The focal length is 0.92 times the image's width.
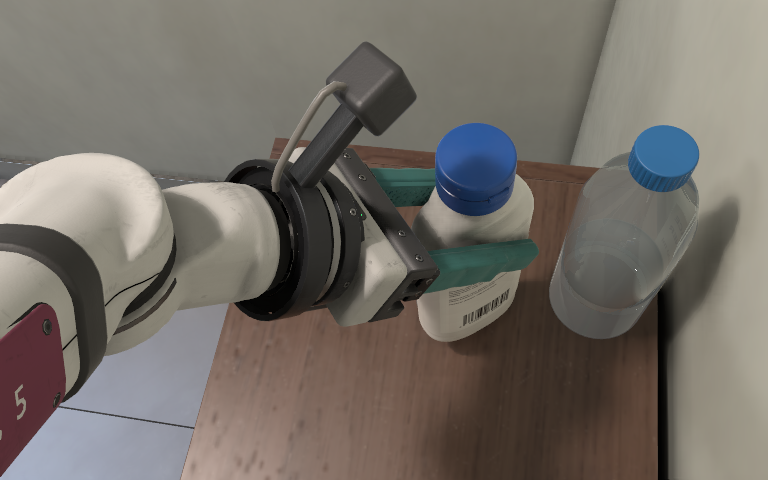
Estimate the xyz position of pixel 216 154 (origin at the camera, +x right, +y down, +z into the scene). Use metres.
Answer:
(-0.394, -0.201, 1.662)

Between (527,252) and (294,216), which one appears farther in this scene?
(527,252)

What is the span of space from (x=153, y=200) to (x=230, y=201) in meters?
0.039

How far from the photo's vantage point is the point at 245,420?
0.537 meters

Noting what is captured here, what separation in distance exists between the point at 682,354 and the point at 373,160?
0.299 metres

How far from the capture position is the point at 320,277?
28.8 cm

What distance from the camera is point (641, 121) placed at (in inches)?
29.93

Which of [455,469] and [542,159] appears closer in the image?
[455,469]

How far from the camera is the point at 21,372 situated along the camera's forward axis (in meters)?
0.170

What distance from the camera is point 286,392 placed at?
544mm

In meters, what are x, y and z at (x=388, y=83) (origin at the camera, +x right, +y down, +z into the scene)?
(0.002, -0.058, 0.262)

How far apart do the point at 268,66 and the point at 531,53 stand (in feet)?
1.603

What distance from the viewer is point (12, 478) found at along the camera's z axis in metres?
1.583

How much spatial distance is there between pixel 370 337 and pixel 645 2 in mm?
535

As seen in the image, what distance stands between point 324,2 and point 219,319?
859 millimetres

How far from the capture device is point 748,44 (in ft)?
1.462

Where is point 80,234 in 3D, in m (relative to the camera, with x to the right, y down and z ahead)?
(-0.091, -0.002, 0.212)

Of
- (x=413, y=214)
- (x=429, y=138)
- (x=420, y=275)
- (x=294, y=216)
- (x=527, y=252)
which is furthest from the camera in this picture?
(x=429, y=138)

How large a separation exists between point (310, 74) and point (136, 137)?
21.56 inches

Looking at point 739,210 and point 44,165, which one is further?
point 739,210

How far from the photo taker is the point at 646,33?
788 mm

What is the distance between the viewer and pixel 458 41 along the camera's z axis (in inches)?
46.84

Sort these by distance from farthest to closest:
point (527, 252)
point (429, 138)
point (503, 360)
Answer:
point (429, 138), point (503, 360), point (527, 252)
